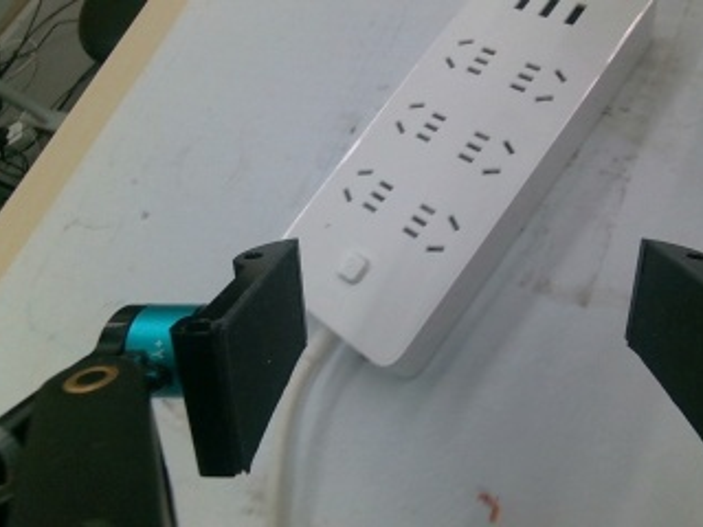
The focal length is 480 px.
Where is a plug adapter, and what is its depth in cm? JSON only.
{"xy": [416, 214], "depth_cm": 20.9}
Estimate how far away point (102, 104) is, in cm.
38.9
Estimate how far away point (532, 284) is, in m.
0.210
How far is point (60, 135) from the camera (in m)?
0.391
